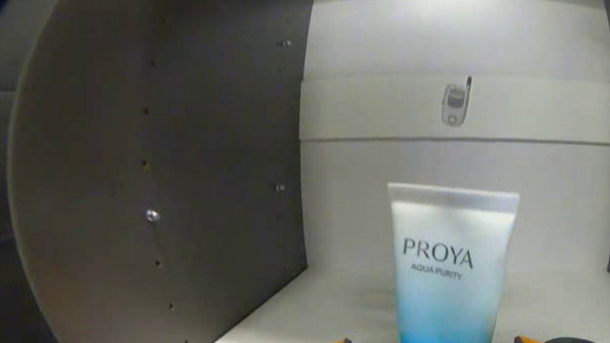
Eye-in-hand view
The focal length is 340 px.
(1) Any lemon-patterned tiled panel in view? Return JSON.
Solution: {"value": false}
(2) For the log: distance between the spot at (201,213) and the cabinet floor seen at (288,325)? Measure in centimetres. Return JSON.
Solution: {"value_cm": 11.7}
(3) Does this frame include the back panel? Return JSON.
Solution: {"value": true}
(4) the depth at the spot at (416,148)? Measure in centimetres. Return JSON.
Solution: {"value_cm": 30.9}
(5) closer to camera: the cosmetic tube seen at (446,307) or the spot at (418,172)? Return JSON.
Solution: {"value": "cosmetic tube seen at (446,307)"}
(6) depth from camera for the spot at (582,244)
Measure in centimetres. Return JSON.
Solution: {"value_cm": 24.2}
